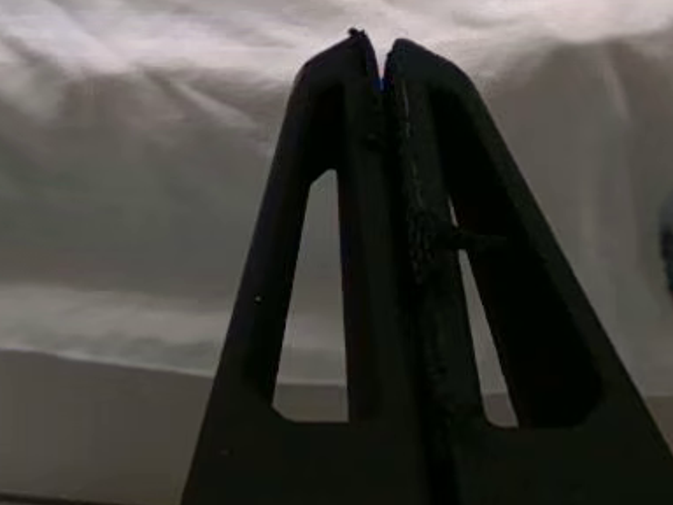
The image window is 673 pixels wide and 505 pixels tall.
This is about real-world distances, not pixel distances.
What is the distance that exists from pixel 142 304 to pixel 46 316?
0.264ft

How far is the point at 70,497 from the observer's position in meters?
1.221

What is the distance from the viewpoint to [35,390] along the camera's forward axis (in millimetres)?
1018

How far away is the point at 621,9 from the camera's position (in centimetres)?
77.9

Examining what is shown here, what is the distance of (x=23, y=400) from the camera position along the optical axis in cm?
104.3

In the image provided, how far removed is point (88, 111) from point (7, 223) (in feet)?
0.437

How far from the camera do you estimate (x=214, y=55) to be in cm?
84.0

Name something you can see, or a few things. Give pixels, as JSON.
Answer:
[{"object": "white cloth", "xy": [247, 155]}]

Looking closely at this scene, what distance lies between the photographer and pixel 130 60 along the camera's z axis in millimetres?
846

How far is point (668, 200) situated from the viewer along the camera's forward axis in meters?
0.856

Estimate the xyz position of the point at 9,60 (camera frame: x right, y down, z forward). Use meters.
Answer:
(-0.253, -0.148, 0.862)

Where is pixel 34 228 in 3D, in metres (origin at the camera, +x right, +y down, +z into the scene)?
(-0.247, -0.020, 0.924)

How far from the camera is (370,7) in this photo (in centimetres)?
82.9
